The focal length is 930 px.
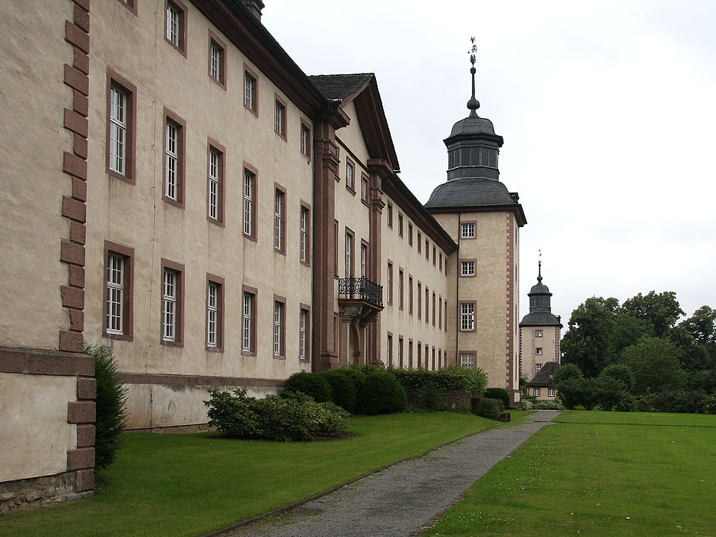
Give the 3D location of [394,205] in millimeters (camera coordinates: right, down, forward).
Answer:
(1805, -3129, 46328)

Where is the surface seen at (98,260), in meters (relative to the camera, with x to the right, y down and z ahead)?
(-4.81, -0.15, 17.24)

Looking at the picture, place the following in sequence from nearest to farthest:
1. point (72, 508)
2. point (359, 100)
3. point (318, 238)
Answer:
point (72, 508), point (318, 238), point (359, 100)

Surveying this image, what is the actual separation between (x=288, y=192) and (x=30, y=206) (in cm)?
1827

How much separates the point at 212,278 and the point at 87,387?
11.3 metres

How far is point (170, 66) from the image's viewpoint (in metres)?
20.7

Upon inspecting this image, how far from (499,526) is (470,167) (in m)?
59.4

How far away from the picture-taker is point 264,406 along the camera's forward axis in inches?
771

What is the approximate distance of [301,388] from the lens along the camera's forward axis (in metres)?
26.1

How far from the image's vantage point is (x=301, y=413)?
19.8 m

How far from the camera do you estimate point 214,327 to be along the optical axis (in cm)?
2287

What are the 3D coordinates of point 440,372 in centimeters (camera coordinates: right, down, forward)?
(334, 423, 3762)

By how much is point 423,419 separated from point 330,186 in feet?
27.9

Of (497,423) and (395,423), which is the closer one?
(395,423)

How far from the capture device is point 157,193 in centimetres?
1970

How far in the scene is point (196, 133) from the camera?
2196cm

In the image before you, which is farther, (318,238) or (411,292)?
(411,292)

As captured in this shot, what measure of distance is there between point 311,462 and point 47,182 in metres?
6.95

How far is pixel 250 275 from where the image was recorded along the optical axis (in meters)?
25.1

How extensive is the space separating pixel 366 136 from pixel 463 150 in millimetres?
30672

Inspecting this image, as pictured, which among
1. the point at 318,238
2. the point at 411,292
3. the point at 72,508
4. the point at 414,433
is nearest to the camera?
the point at 72,508

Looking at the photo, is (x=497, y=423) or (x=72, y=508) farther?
(x=497, y=423)

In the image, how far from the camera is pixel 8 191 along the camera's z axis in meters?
10.2
